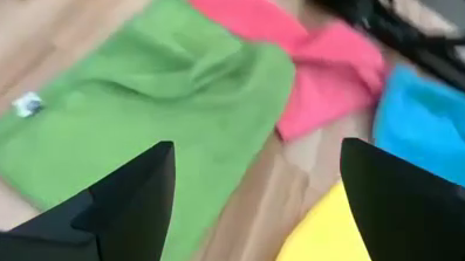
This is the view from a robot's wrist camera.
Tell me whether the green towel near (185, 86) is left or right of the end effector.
left
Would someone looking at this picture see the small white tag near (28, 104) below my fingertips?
No.
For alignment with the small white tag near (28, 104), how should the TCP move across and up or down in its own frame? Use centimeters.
Aligning the claw with the small white tag near (28, 104) in the gripper's frame takes 18.0 centimeters left and 6.9 centimeters down.
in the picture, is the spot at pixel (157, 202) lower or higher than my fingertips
In the picture, the spot at pixel (157, 202) appears lower than the fingertips.
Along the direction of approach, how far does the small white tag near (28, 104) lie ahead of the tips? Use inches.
About 8.3 inches along the axis.
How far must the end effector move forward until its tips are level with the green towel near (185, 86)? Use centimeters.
29.0 centimeters or so.
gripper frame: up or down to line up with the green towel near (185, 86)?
In gripper coordinates, the vertical direction toward the green towel near (185, 86) is down.
